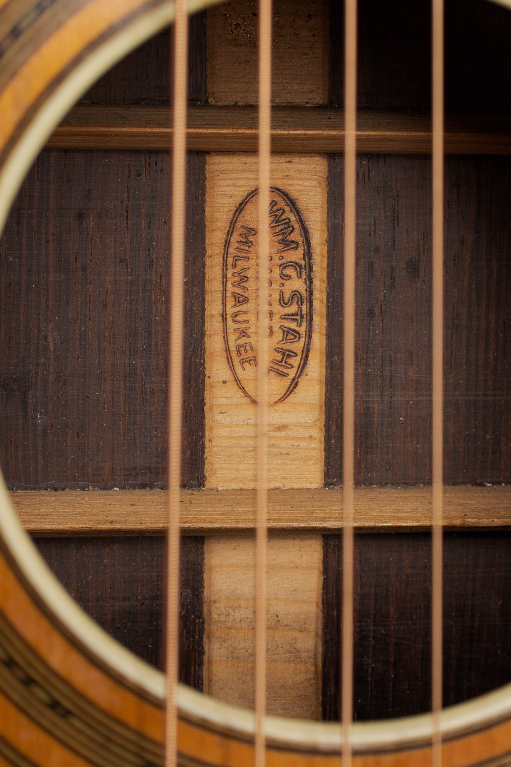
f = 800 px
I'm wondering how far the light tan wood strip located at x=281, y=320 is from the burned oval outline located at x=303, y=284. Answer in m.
0.007 metres.
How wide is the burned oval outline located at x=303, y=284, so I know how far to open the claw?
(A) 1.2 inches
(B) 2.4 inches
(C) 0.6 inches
(C)
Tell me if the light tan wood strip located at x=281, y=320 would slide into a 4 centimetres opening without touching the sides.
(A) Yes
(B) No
(A)
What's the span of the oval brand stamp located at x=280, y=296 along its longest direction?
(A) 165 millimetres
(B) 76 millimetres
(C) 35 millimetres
(C)
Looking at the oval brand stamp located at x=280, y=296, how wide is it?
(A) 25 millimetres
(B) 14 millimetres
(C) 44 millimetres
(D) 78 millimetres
(B)
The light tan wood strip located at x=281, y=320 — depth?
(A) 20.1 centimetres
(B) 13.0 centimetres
(B)
